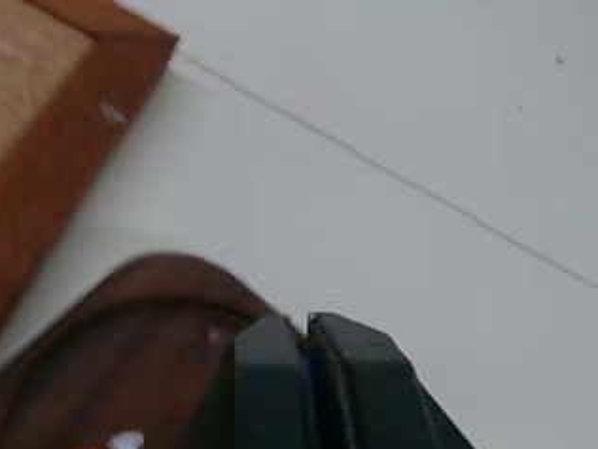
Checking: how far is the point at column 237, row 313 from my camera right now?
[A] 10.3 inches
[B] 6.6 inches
B

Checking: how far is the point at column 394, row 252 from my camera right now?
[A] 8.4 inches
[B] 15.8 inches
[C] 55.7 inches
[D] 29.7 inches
A

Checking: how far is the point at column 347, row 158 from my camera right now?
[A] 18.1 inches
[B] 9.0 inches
B

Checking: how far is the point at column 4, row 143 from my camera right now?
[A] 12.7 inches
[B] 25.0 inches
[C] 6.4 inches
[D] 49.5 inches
C

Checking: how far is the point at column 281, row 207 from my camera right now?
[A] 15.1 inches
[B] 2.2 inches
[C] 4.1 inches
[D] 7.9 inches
D

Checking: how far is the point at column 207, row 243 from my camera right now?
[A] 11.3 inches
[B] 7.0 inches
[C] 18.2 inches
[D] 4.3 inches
B

